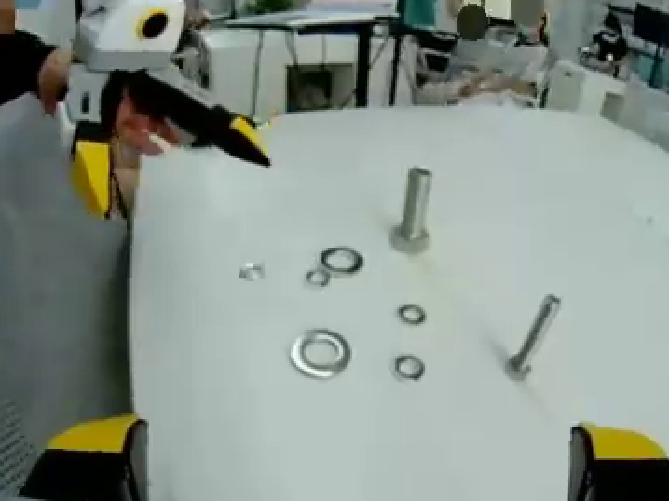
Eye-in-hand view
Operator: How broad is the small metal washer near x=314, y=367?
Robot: The small metal washer near x=314, y=367: about 3.5 centimeters.
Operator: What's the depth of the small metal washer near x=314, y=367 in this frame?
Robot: About 22.8 centimeters.
